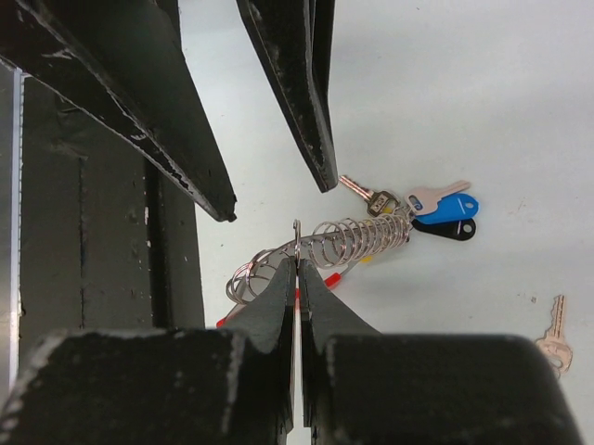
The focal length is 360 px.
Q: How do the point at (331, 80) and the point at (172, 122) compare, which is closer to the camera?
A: the point at (172, 122)
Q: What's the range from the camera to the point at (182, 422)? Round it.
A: 3 cm
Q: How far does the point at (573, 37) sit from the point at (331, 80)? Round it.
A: 20 cm
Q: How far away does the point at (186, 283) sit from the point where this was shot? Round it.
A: 30 cm
